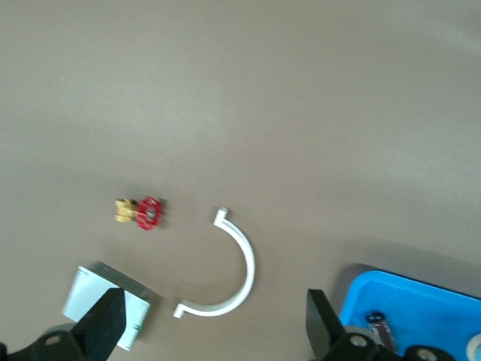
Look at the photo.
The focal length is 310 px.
Operator: How far forward along the gripper's axis does the red valve at 141,211 sit relative to the gripper's fingertips? (Unit: inches)
Robot: 12.0
Operator: The grey metal box at 86,294 sideways from the fingers: how far? (Unit: inches)
Robot: 9.4 to the left
Operator: Is the red valve at 141,211 on the gripper's right or left side?
Robot: left
Operator: What is the projected distance from the fingertips to the grey metal box at 86,294 along the approach direction? (Unit: inches)
Robot: 13.1
